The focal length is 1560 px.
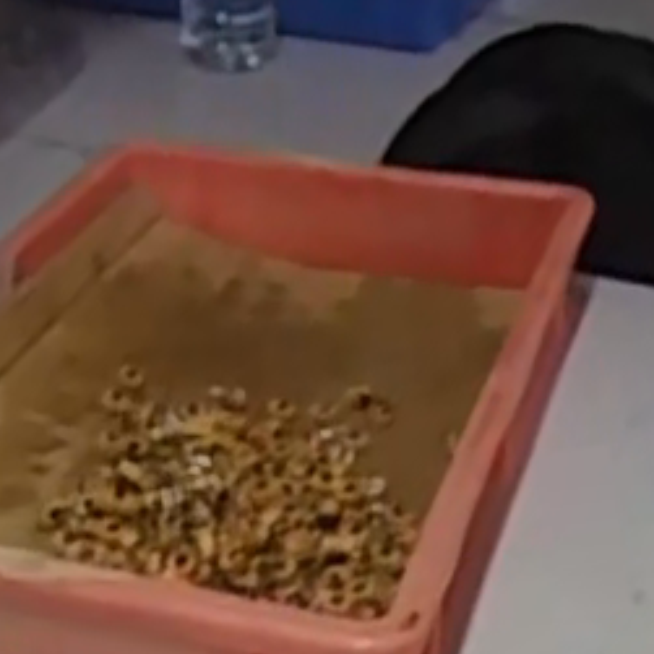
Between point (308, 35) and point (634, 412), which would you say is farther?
point (308, 35)

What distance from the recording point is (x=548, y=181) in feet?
2.487

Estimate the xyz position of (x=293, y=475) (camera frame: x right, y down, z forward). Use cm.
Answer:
(-1.3, 5.7, 60.0)

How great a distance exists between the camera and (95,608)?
1.540ft

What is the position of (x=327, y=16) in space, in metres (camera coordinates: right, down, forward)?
(0.000, -0.227, 1.160)

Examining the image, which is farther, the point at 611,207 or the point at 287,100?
the point at 287,100

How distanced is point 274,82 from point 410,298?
427mm

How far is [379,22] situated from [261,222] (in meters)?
0.440

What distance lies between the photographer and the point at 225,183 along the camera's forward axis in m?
0.788

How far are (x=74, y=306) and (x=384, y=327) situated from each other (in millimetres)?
147

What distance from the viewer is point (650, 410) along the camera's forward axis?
718mm

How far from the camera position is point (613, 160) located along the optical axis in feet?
2.550

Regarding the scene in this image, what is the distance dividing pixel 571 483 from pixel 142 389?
18.6cm

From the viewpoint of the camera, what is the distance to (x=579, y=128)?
2.543ft

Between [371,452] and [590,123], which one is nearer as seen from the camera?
[371,452]

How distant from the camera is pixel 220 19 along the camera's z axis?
110.8 centimetres

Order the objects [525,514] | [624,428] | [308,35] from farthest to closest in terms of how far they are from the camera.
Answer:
[308,35], [624,428], [525,514]

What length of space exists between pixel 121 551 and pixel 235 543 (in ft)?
0.143

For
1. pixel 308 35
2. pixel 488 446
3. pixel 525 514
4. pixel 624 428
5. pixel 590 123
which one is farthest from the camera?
pixel 308 35

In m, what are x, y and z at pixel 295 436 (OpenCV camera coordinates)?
(-0.013, 0.044, 0.631)

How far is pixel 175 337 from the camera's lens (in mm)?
733

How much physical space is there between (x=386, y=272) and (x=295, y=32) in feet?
1.354

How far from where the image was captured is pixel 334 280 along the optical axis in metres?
0.791
